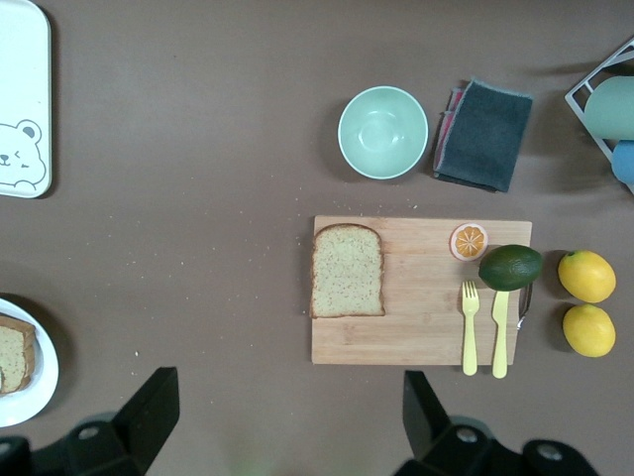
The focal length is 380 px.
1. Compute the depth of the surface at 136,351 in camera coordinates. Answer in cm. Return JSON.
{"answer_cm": 62.1}
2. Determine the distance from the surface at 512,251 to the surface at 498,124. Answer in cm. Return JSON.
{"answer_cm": 18.0}
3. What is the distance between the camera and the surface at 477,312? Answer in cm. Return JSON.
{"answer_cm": 59.7}
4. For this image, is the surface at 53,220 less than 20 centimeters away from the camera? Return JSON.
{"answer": false}
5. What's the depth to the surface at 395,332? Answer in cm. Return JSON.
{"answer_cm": 60.3}
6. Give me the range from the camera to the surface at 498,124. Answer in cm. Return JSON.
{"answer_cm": 54.0}
